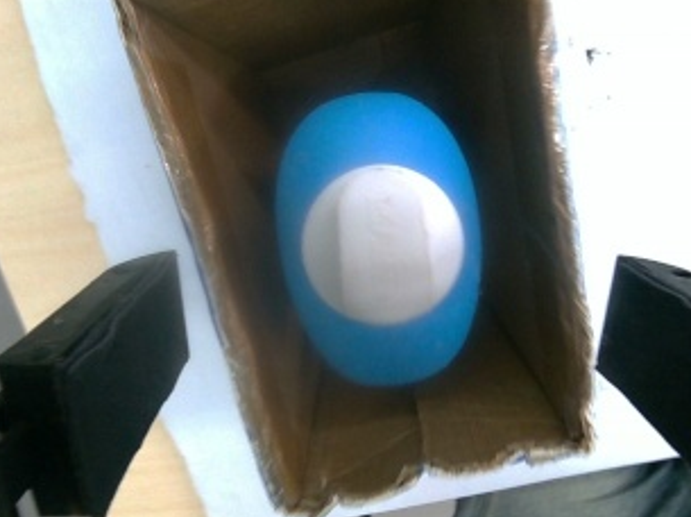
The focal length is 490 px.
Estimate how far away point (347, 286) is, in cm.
9.7
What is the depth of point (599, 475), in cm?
43.9
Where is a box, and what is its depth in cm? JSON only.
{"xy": [485, 411], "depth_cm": 16.0}
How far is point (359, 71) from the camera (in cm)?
27.1
